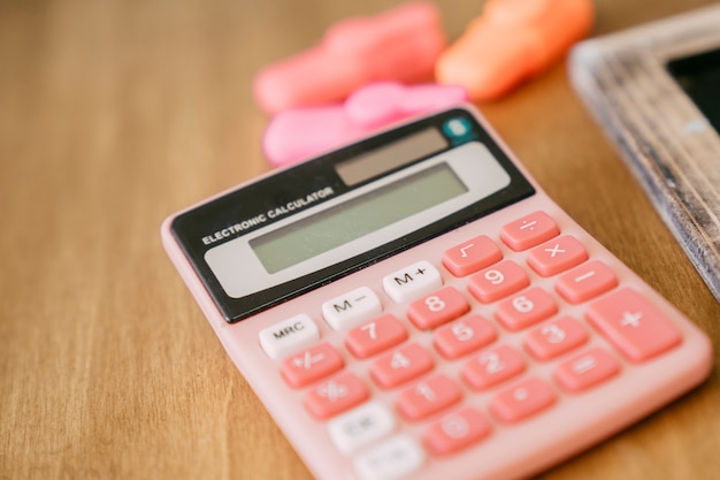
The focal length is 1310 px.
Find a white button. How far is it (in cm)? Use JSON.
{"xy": [360, 426], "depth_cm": 29.7}
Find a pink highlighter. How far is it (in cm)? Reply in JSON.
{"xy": [352, 119], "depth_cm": 40.6}
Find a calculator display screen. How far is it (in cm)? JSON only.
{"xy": [346, 212], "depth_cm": 35.2}
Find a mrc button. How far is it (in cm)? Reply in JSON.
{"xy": [289, 336], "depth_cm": 31.9}
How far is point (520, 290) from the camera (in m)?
0.326
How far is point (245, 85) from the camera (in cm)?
45.8
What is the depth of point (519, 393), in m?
0.299
